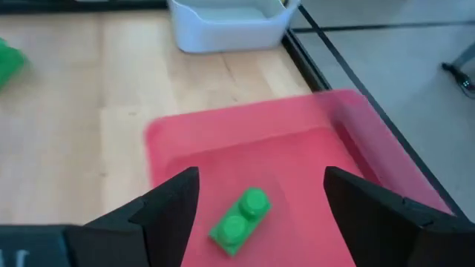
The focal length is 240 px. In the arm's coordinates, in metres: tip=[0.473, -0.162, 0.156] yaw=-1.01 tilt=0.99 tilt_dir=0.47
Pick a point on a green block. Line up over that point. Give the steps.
Green block: at (240, 222)
Going straight down, the gripper lands at: (232, 235)
Gap right in the picture ≈ 0.007 m
Gap up in the picture ≈ 0.011 m
Picture right, in the arm's axes = (cos(yaw), sin(yaw)) = (cos(-1.01), sin(-1.01)) = (0.532, -0.847)
Picture up, in the arm's axes = (-sin(yaw), cos(yaw)) = (0.847, 0.532)
Move = gap right × picture right + gap up × picture up = 0.007 × (0.532, -0.847) + 0.011 × (0.847, 0.532) = (0.013, 0.000) m
Goal = tip + move = (0.473, -0.162) + (0.013, 0.000) = (0.486, -0.162) m
Length of the move = √(0.013² + 0.000²) = 0.013 m
Lined up before moving (within 0.02 m)? 0.013 < 0.02, so yes
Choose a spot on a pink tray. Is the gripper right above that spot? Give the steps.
Pink tray: at (266, 144)
Going straight down, the gripper lands at: (232, 235)
Gap right in the picture ≈ 0.043 m
Gap up in the picture ≈ 0.112 m
Picture right, in the arm's axes = (cos(yaw), sin(yaw)) = (cos(-1.01), sin(-1.01)) = (0.532, -0.847)
Picture up, in the arm's axes = (-sin(yaw), cos(yaw)) = (0.847, 0.532)
Move = gap right × picture right + gap up × picture up = 0.043 × (0.532, -0.847) + 0.112 × (0.847, 0.532) = (0.118, 0.023) m
Goal = tip + move = (0.473, -0.162) + (0.118, 0.023) = (0.591, -0.139) m
Length of the move = √(0.118² + 0.023²) = 0.120 m
Lined up (within 0.02 m)? 0.120 ≥ 0.02, so no
